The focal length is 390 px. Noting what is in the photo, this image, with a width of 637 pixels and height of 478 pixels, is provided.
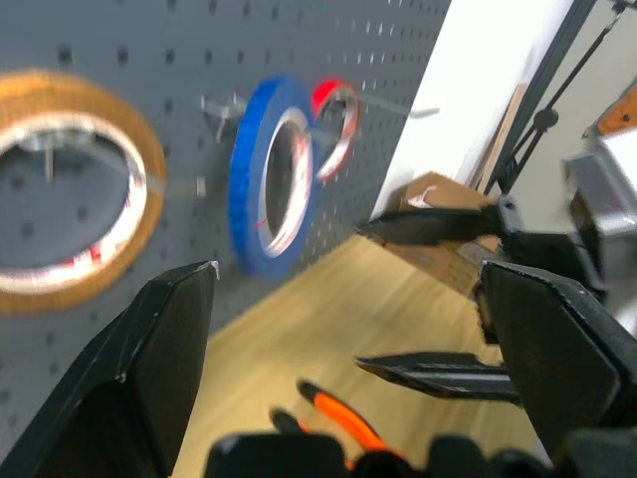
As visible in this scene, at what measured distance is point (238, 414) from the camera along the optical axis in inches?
12.05

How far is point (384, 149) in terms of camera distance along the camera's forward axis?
0.49 metres

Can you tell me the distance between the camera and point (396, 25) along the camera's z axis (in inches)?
13.92

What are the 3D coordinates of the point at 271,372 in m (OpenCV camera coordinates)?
(-0.041, 0.116, 0.344)

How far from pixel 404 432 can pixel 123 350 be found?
321 mm

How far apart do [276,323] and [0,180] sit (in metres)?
0.28

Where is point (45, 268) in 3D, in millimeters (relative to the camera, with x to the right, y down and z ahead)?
(-129, 13, 183)

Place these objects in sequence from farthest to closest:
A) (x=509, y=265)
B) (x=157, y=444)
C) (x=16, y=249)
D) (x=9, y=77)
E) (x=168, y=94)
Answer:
(x=168, y=94), (x=16, y=249), (x=9, y=77), (x=509, y=265), (x=157, y=444)

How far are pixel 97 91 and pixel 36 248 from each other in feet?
0.25

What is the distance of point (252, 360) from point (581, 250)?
27.4 cm

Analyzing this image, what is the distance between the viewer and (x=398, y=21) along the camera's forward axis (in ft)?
1.16

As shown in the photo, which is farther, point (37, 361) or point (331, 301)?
point (331, 301)

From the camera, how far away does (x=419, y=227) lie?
21.3cm

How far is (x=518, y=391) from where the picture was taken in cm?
8.9

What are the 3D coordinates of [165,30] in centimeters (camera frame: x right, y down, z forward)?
(-7.0, -9.6, 17.8)

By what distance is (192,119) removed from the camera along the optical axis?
0.21 m

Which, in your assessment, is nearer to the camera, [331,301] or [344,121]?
[344,121]

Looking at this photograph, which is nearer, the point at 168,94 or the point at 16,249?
the point at 16,249

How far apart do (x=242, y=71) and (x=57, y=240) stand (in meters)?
0.13

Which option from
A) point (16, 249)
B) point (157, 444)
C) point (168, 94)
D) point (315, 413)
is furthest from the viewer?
point (315, 413)

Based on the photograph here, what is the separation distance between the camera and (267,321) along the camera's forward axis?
392 mm

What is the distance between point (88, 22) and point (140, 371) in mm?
150

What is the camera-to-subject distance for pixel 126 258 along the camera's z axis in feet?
0.69
